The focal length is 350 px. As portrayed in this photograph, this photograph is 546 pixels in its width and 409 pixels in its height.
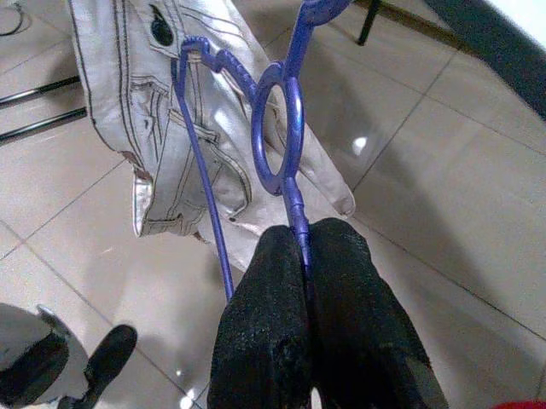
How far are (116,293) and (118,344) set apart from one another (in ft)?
0.40

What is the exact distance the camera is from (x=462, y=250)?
901 mm

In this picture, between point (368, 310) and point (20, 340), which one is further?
point (20, 340)

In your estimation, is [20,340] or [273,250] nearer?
[273,250]

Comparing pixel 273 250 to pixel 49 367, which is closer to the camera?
pixel 273 250

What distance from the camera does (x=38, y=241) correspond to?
0.84 m

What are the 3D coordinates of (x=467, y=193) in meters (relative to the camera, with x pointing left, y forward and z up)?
(-0.563, 0.979, 0.026)

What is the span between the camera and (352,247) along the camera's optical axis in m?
0.08

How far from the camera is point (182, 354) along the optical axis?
725 millimetres

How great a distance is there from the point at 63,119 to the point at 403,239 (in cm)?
105.3

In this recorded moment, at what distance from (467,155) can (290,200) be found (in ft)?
3.69

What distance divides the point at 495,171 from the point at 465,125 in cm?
18.3

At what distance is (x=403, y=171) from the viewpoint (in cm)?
100.9

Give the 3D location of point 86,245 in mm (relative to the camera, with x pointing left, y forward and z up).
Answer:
(454, 837, -106)

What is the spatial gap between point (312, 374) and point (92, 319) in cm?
83.5

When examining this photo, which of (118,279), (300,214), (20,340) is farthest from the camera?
(118,279)

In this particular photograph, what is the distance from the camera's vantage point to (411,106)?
3.721ft

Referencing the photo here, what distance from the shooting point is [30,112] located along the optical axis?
105.8 cm

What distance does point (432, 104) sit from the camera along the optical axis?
1143mm

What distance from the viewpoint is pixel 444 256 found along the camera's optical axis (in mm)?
893

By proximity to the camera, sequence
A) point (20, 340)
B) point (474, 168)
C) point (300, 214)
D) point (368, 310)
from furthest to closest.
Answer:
point (474, 168), point (20, 340), point (300, 214), point (368, 310)

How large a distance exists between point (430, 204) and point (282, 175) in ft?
3.15

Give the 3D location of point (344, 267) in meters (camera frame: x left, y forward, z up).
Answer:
(-0.015, 0.071, -0.013)
